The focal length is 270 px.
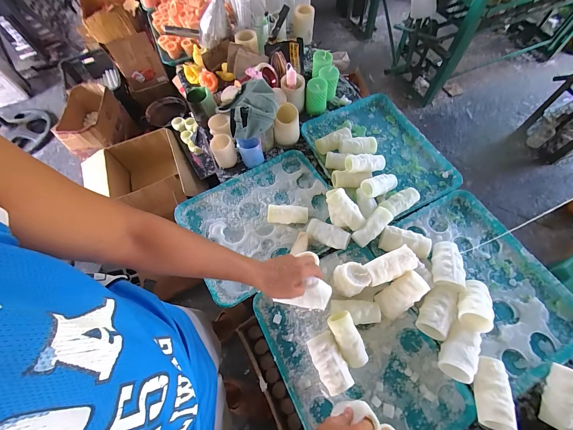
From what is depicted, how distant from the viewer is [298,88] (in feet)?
2.76

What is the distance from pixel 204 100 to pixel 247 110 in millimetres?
156

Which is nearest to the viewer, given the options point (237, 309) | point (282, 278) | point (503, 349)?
point (282, 278)

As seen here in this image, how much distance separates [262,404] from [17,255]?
1.18 metres

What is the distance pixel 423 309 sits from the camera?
611 millimetres

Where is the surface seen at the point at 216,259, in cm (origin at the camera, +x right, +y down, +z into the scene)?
(-12.1, 7.7, 45.7)

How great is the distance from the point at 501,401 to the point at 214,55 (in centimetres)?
124.5

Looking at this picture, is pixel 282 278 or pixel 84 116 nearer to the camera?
pixel 282 278

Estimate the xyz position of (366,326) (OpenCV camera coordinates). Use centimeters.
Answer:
(19.1, 26.8, 63.8)

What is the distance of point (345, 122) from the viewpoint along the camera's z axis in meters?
0.91

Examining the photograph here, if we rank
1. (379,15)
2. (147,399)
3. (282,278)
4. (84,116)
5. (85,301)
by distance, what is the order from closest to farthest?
1. (85,301)
2. (147,399)
3. (282,278)
4. (84,116)
5. (379,15)

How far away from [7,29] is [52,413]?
2.69m

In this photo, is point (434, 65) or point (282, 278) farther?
point (434, 65)

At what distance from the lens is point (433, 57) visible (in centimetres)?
195.3

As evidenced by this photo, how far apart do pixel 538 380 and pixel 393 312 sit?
31.2 centimetres

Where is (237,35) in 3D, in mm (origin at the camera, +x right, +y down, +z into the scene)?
(-185, -673, 1000)

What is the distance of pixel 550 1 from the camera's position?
1.78 m

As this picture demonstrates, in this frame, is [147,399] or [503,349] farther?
[503,349]

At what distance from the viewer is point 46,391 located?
0.20 metres

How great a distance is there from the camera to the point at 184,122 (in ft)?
4.81

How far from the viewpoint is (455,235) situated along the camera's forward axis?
0.72 metres

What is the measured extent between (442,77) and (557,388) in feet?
5.71

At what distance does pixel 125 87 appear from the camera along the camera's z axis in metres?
1.66
